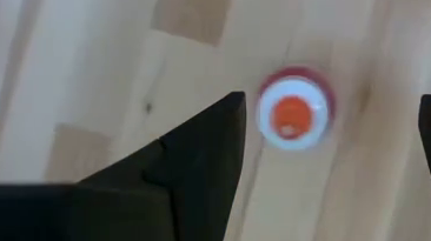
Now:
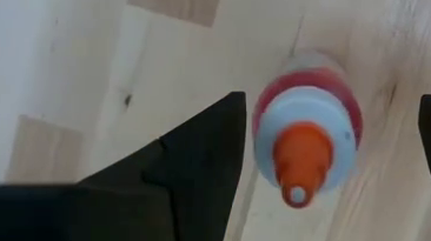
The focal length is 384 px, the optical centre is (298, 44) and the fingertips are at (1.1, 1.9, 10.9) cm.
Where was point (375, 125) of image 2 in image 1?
[352, 124]
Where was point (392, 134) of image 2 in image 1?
[367, 132]
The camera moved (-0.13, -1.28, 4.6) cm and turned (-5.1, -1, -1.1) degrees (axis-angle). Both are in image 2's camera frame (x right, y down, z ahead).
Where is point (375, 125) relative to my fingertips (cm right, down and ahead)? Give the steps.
Match in image 1: (352, 124)
Lens distortion: small
Corrected for the turn = (352, 124) rotated by (5.1, 1, 1.1) degrees = (357, 90)
Parallax in y = 90 - 125 = -35 px
Pixels from centre = 90 - 44 = 46 px
Depth = (focal length × move down - pixels from centre × move ahead) / parallax = (384 × (-1.28) - 46 × 4.6) / (-35) = (-491.52 - 211.6) / (-35) = -703.12 / (-35) = 20.1 cm
Right of the camera = (x - centre x) × depth / focal length = (375 - 298) × 20.1 / 384 = 4.0 cm
Down from the camera = (y - centre y) × depth / focal length = (125 - 44) × 20.1 / 384 = 4.2 cm
Offset = (right, down, depth) - fingertips = (4.0, 4.2, 20.1) - (1.1, 1.9, 10.9) = (2.9, 2.3, 9.2) cm
Between the fingers? no
